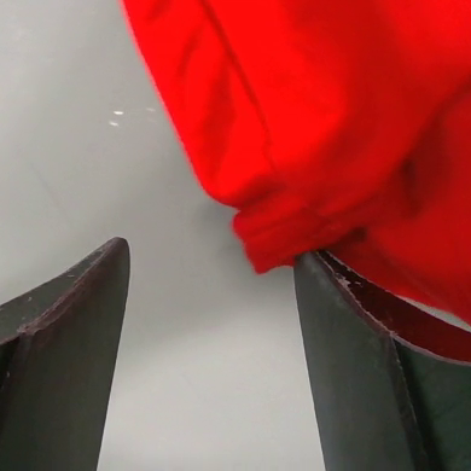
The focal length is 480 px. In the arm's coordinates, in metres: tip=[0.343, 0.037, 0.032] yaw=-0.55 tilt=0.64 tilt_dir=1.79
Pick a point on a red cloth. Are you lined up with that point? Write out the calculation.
Red cloth: pixel (379, 65)
Spot straight below the gripper: (237, 222)
Error right in the image ≈ 0.044 m
Error up in the image ≈ 0.061 m
Image right, in the arm's axes = (cos(yaw), sin(yaw)) = (cos(-0.55), sin(-0.55)) = (0.853, -0.523)
Image up, in the arm's axes = (-sin(yaw), cos(yaw)) = (0.523, 0.853)
Move = error right × image right + error up × image up = 0.044 × (0.853, -0.523) + 0.061 × (0.523, 0.853) = (0.069, 0.029) m
Target = tip + move = (0.343, 0.037) + (0.069, 0.029) = (0.412, 0.066) m
Length of the move = √(0.069² + 0.029²) = 0.075 m
Lined up (within 0.02 m)? 0.075 ≥ 0.02, so no
